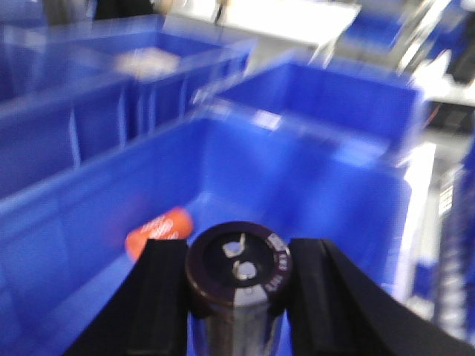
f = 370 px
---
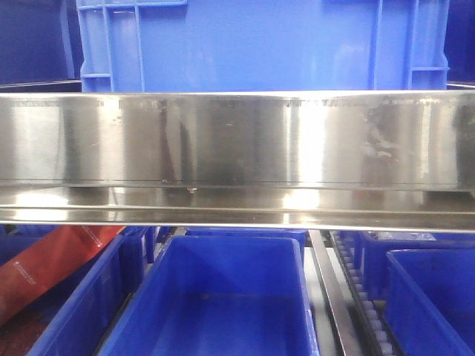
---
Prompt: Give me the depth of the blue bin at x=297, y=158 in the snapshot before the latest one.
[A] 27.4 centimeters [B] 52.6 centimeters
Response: [B] 52.6 centimeters

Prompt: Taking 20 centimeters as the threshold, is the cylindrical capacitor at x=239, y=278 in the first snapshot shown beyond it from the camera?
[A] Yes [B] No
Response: [B] No

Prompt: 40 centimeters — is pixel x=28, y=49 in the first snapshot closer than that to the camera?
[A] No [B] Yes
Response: [A] No

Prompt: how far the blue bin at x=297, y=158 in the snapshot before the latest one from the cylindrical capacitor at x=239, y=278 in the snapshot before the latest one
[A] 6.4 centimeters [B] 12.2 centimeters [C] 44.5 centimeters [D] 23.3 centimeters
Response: [C] 44.5 centimeters

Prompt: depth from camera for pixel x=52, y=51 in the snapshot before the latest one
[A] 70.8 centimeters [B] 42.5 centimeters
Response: [A] 70.8 centimeters

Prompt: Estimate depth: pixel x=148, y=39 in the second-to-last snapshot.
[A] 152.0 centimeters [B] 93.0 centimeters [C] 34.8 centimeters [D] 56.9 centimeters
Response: [B] 93.0 centimeters

